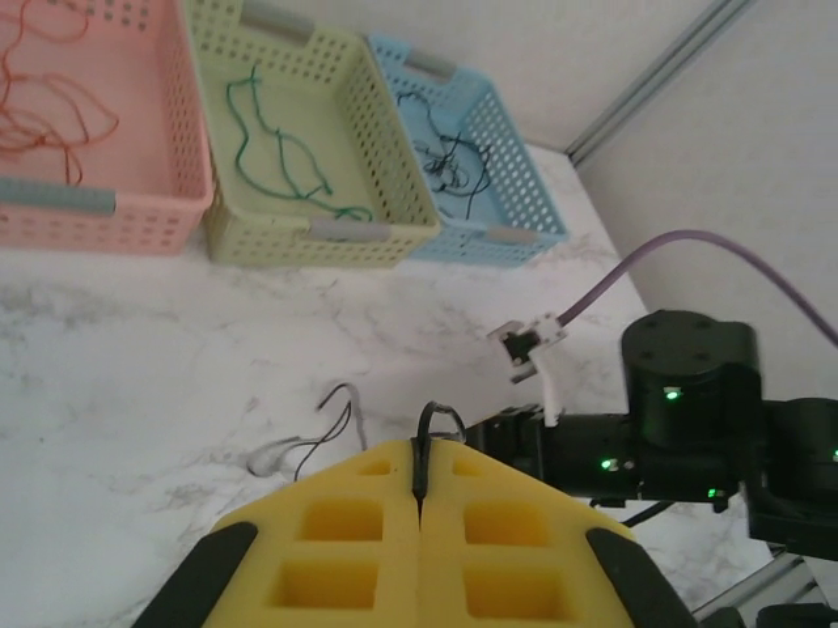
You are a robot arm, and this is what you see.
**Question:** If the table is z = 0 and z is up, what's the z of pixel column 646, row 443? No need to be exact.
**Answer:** About 206 mm

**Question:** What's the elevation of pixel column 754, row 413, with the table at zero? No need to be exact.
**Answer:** About 265 mm

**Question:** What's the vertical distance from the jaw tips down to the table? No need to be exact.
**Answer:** About 306 mm

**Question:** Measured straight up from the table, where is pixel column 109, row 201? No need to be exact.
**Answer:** About 82 mm

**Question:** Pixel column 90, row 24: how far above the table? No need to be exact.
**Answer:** About 17 mm

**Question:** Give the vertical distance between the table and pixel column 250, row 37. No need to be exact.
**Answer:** About 48 mm

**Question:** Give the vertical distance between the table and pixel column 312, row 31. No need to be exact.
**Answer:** About 74 mm

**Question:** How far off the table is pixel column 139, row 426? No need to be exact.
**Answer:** About 0 mm

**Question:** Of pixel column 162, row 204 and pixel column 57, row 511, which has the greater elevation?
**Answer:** Pixel column 162, row 204

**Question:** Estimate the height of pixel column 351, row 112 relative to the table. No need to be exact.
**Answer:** About 28 mm

